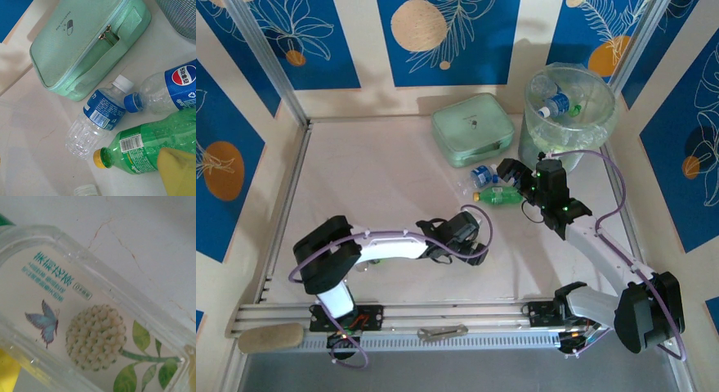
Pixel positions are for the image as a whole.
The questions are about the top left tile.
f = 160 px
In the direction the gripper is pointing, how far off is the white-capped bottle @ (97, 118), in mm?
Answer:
146mm
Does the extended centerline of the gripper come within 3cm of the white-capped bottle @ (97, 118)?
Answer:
no
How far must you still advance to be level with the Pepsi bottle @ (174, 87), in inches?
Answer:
4.3in
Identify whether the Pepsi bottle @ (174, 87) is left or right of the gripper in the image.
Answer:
right
